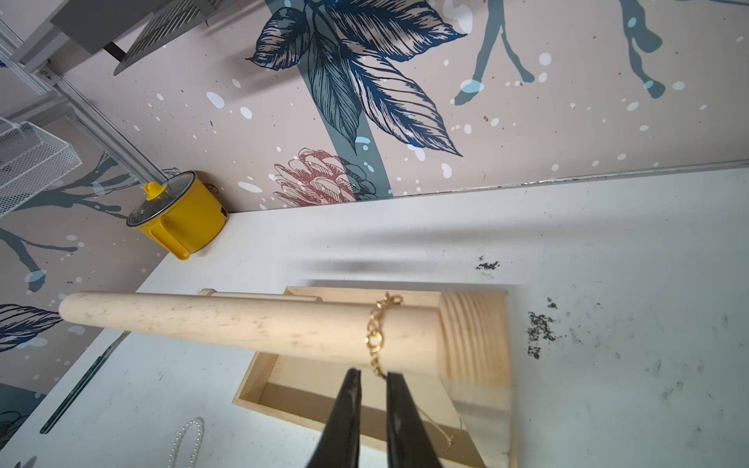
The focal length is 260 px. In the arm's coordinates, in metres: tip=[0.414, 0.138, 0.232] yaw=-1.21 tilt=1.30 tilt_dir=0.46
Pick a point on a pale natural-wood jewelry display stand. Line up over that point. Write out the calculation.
Pale natural-wood jewelry display stand: pixel (302, 327)
Where the gripper would land: (374, 380)
Error right in the image ≈ -0.014 m
Error up in the image ≈ 0.008 m
Image right, in the arm's axes = (cos(yaw), sin(yaw)) = (cos(-1.21), sin(-1.21)) = (0.353, -0.936)
Image up, in the arm's axes = (-sin(yaw), cos(yaw)) = (0.936, 0.353)
Move = error right × image right + error up × image up = -0.014 × (0.353, -0.936) + 0.008 × (0.936, 0.353) = (0.003, 0.016) m
New position = tip + move = (0.414, 0.138) + (0.003, 0.016) = (0.417, 0.154) m
Distance to move = √(0.003² + 0.016²) = 0.016 m
Lined up before moving (within 0.02 m)? 0.016 < 0.02, so yes
